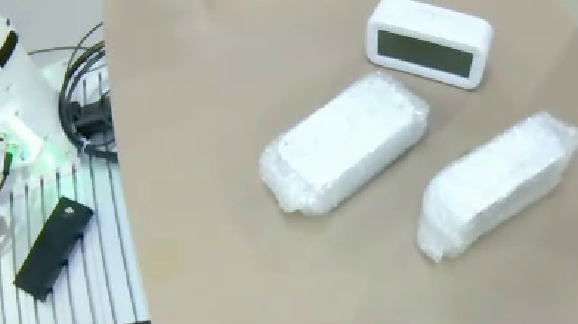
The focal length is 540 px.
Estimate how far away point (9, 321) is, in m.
0.637
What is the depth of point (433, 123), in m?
0.572
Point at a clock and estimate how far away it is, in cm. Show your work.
Position in the image: (429, 40)
Opposite edges: (367, 25), (489, 58)
Span in pixels = sqrt((489 - 367)^2 + (58 - 25)^2) = 126 px
True span: about 13.6 cm
Distance = focal length * true span / span in pixels = 540 * 13.6 / 126 = 58.3 cm
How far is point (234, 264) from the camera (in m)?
0.510
